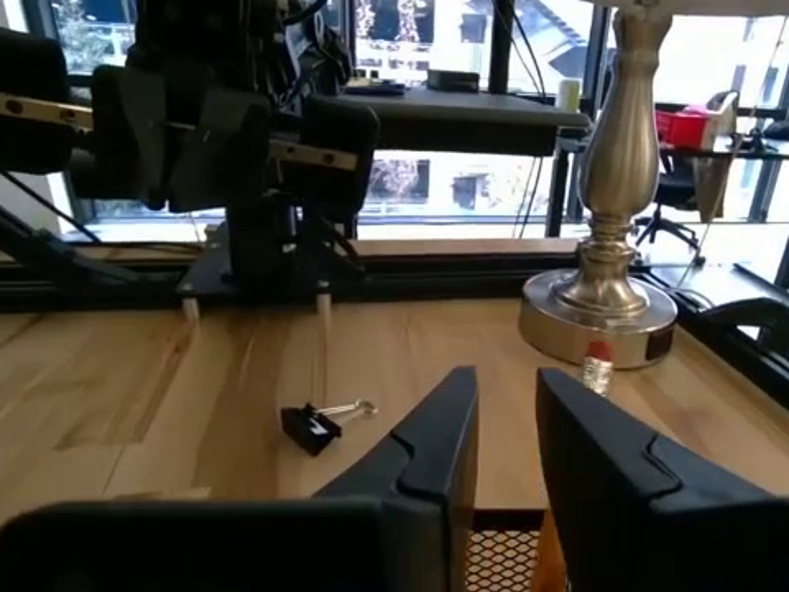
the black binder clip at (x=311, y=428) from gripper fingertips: 22 cm
